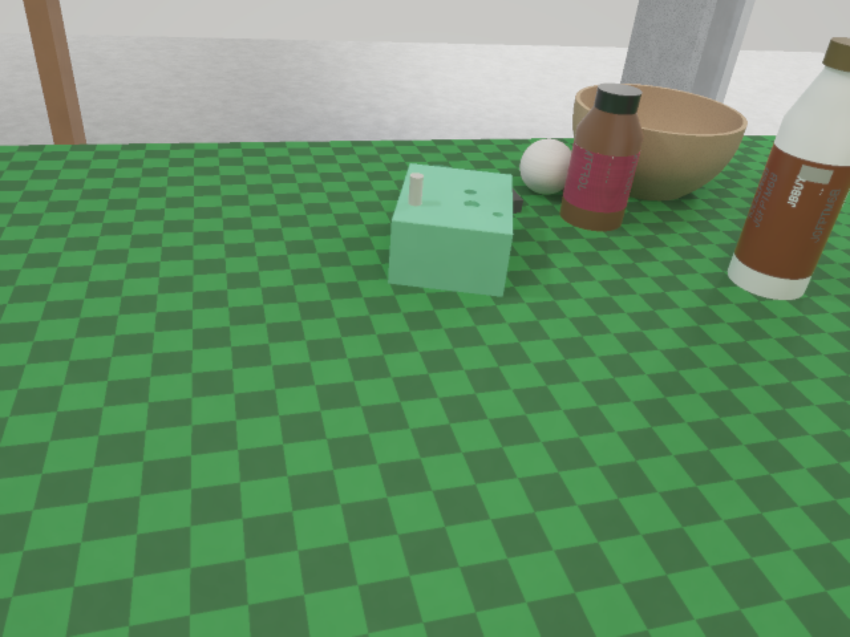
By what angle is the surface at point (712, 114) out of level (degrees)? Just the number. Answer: 86
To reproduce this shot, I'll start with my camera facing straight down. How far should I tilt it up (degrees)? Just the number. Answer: 57
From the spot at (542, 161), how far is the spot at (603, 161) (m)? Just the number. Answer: 0.06
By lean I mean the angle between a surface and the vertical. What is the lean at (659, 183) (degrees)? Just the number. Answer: 33
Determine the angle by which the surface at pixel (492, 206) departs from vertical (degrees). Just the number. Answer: 89
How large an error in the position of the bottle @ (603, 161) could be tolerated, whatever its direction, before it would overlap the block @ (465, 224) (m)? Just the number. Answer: 0.05
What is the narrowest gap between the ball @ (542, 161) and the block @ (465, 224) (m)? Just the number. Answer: 0.06
